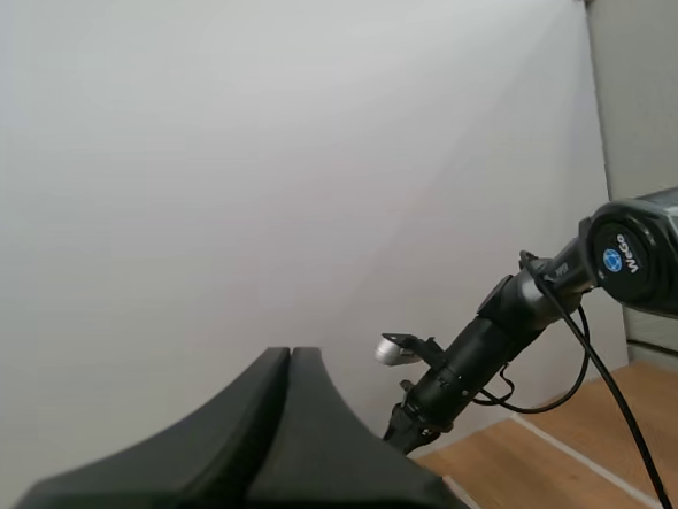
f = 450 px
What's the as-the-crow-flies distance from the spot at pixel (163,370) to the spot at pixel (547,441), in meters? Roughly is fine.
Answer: About 0.51 meters.
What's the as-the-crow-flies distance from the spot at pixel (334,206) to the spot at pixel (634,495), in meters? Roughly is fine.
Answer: About 0.47 meters.
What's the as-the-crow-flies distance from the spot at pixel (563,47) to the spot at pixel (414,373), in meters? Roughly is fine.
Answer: About 0.55 meters.
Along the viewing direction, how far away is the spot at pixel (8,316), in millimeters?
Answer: Roughly 470 millimeters from the viewpoint.
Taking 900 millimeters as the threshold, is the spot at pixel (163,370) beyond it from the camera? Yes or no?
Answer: No.
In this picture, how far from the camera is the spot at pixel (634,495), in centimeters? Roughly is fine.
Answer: It's roughly 48 centimeters from the lens.
